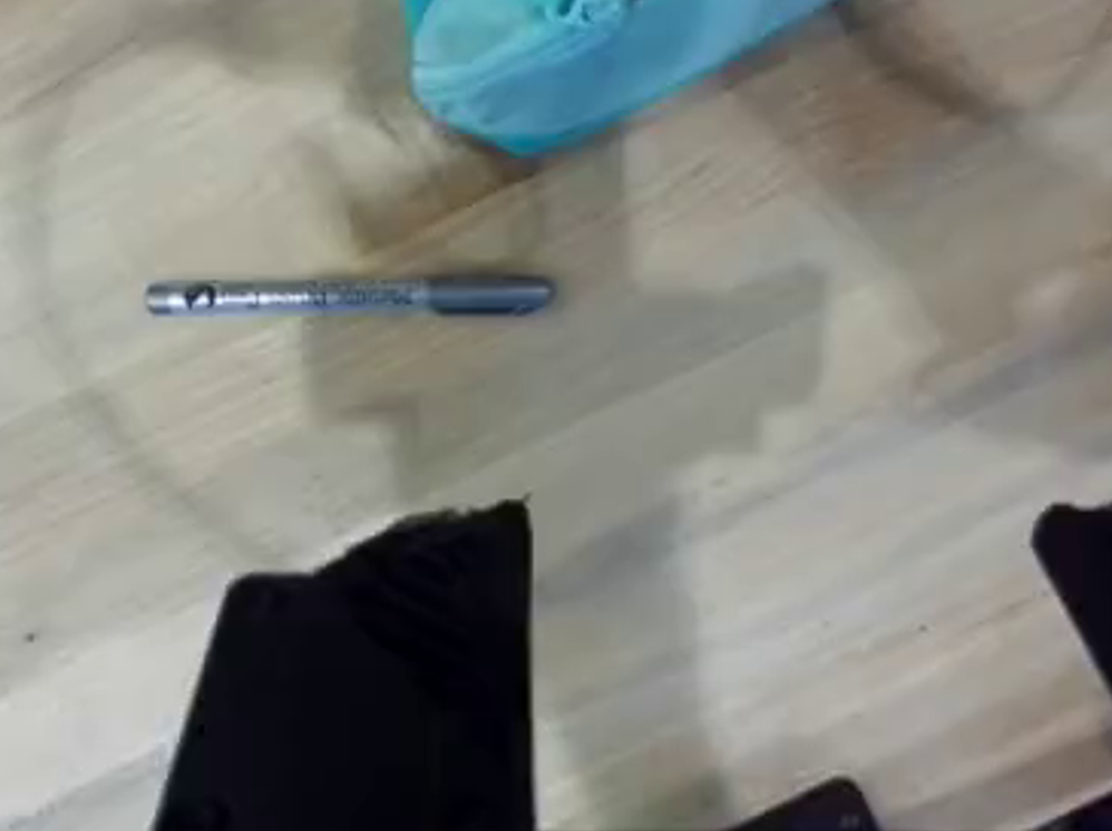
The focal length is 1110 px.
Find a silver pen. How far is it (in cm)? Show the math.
Pixel: (461, 296)
Edges: (147, 295), (552, 295)
Span in pixels = 552 - 147 = 405 px
Physical span ≈ 14.4 cm
Depth = focal length · physical span / span in pixels = 1110 · 14.4 / 405 = 39.5 cm
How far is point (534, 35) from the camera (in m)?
0.303
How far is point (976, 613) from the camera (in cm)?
47.1
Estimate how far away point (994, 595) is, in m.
0.470
